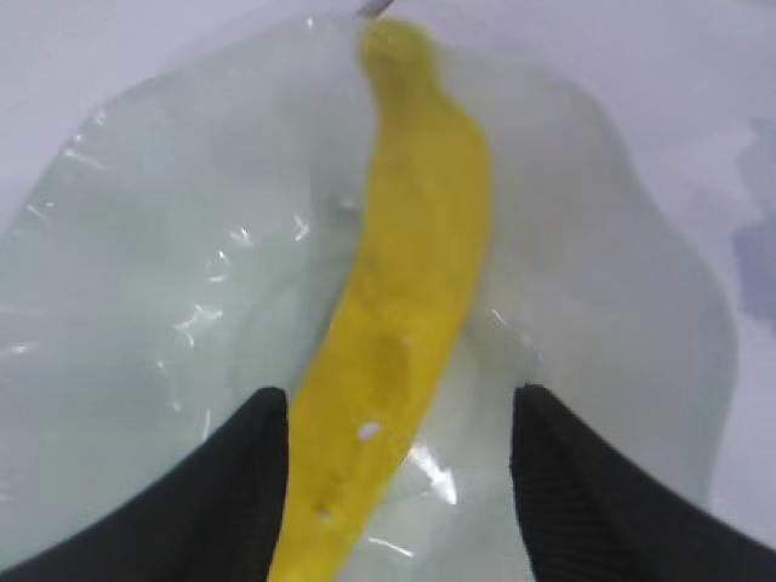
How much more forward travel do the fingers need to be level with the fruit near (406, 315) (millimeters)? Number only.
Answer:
58
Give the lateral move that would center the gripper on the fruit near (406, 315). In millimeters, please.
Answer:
3 to the right
